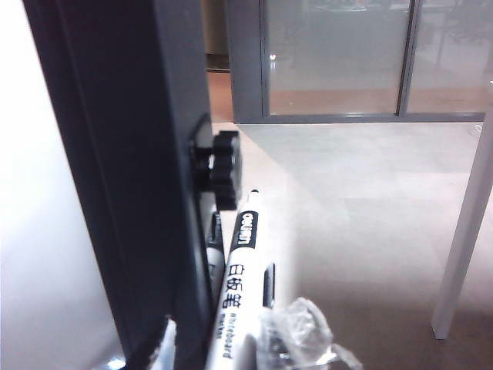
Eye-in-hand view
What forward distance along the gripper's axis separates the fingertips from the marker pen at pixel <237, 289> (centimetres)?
1.3 centimetres.
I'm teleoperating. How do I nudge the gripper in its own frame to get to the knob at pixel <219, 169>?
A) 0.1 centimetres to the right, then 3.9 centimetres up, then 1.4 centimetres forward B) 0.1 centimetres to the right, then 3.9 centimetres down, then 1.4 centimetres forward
A
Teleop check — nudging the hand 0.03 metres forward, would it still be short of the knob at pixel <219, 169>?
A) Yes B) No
B
